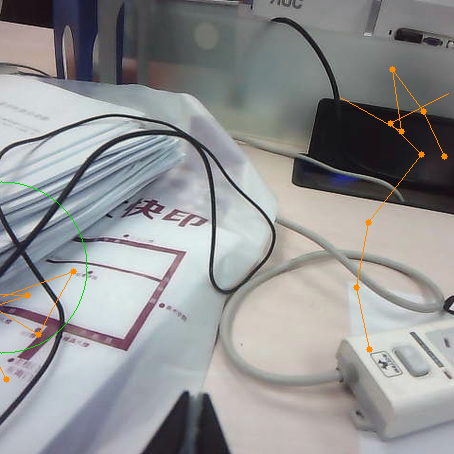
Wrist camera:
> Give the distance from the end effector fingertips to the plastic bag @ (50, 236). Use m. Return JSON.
{"estimate_m": 0.242}
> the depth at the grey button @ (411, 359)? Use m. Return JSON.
{"estimate_m": 0.264}
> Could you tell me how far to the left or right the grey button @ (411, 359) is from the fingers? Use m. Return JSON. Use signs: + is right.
{"right_m": 0.115}
